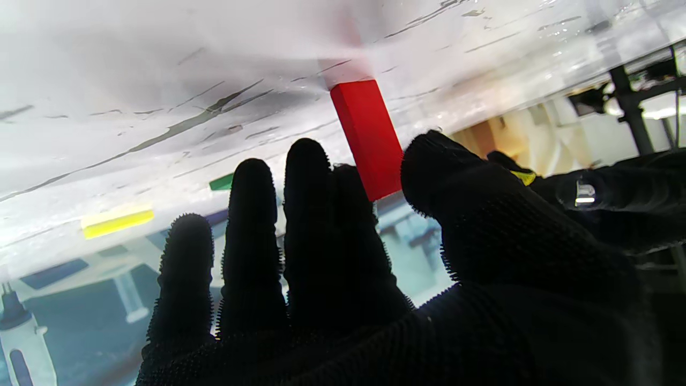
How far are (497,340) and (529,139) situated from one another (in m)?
1.914

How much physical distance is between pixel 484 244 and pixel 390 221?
36.61 inches

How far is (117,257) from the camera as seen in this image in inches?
23.40

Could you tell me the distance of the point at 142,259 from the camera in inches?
24.06

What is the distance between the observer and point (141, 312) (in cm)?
58.0

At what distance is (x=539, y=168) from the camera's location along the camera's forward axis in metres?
1.607

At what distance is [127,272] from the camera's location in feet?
1.945

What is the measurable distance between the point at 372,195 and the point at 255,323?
57mm

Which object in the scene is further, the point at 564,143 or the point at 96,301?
the point at 564,143

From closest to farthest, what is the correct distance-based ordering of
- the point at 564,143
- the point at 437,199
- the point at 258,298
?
the point at 437,199, the point at 258,298, the point at 564,143

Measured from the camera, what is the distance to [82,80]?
49 millimetres

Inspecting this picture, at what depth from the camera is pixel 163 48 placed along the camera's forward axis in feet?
0.159

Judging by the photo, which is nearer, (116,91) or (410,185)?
(116,91)

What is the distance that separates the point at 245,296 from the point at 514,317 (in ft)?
0.266

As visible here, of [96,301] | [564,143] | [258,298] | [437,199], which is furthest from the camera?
[564,143]

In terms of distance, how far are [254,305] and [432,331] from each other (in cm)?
6.7

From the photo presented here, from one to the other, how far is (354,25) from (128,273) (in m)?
0.704

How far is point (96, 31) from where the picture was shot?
40 millimetres

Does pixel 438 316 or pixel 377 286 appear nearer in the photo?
pixel 438 316

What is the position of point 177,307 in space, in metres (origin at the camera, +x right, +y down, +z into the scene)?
(-0.056, 0.041, 0.105)

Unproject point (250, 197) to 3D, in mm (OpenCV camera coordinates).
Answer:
(-30, 1, 107)

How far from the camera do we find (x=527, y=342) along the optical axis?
0.145ft

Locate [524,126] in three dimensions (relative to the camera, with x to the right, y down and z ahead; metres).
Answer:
(1.061, -0.369, 1.615)
